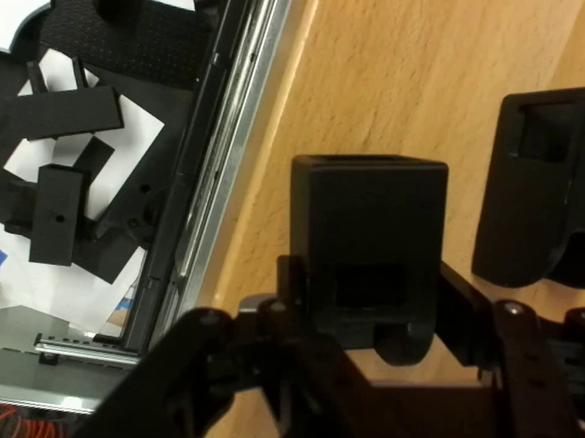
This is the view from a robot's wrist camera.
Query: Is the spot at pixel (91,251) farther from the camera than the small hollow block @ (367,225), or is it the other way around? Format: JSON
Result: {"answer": "spot at pixel (91,251)"}
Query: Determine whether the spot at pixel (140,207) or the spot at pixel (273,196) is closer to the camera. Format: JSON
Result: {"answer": "spot at pixel (273,196)"}
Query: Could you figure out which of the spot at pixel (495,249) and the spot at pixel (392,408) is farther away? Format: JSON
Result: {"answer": "spot at pixel (495,249)"}
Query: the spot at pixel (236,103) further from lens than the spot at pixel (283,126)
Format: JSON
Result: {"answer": true}
